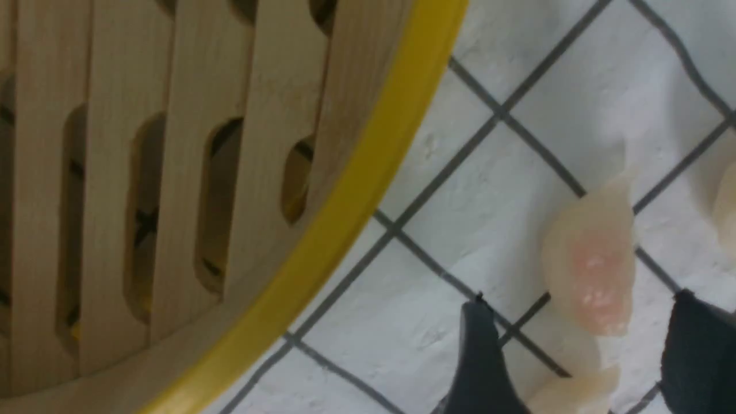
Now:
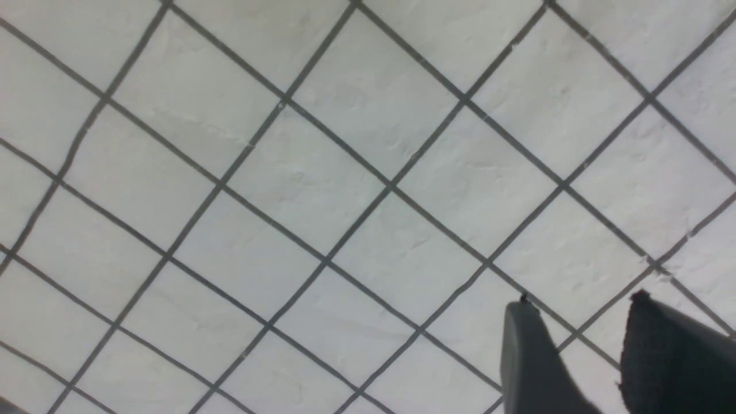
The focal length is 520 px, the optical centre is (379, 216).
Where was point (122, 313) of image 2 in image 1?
out of view
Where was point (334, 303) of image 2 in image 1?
out of view
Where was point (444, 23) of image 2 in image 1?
out of view
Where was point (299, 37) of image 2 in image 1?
out of view
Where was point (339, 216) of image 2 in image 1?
out of view
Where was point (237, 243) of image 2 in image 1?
out of view
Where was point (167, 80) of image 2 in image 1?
out of view
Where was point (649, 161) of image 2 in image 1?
out of view
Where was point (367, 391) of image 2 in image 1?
out of view
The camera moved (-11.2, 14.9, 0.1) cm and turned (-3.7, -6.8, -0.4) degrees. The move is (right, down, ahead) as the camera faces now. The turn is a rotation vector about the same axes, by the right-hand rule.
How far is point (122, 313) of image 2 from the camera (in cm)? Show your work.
In image 1: out of view, so can't triangulate
Estimated depth ≈ 21.4 cm
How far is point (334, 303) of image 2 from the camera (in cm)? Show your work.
In image 1: out of view, so can't triangulate
Estimated depth ≈ 20.9 cm
